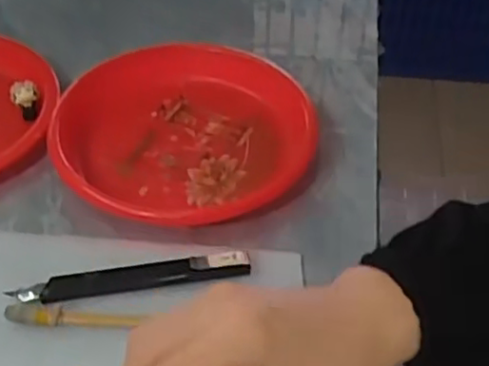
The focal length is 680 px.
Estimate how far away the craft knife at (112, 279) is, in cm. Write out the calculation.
Edges: (8, 296), (250, 261)
Physical size parallel to the image plane ≈ 14.2 cm
Apparent size = sqrt((250 - 8)^2 + (296 - 261)^2) = 245 px
Distance from the camera = focal length * physical size / apparent size = 680 * 14.2 / 245 = 39.4 cm
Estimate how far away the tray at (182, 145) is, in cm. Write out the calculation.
Edges: (47, 133), (318, 133)
Physical size parallel to the image plane ≈ 19.0 cm
Apparent size = 318 - 47 = 271 px
Distance from the camera = focal length * physical size / apparent size = 680 * 19.0 / 271 = 47.7 cm
